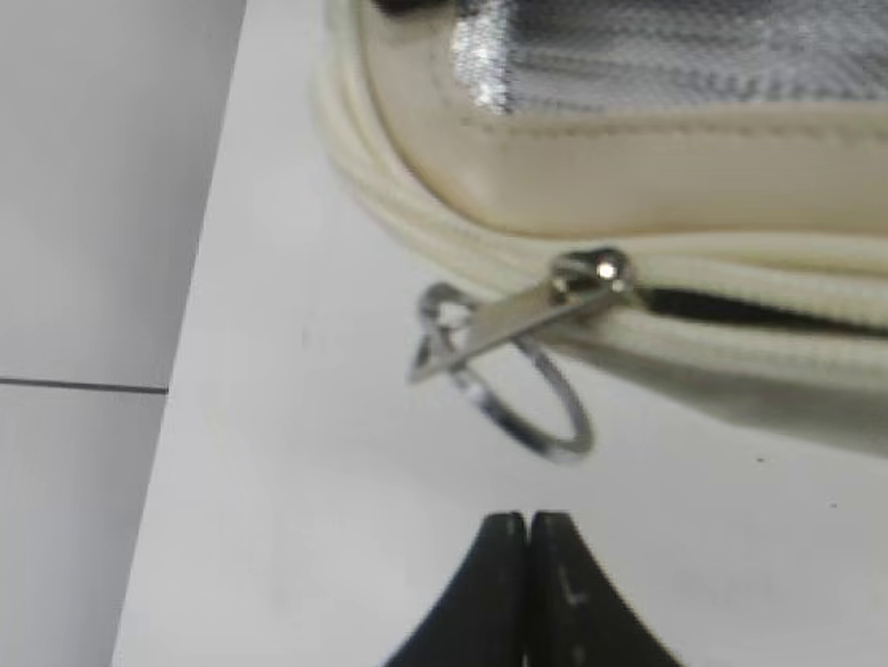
Q: What lateral offset separates the bag located at 599,155 from the gripper's fingertips, in mm?
A: Close to 8 millimeters to the right.
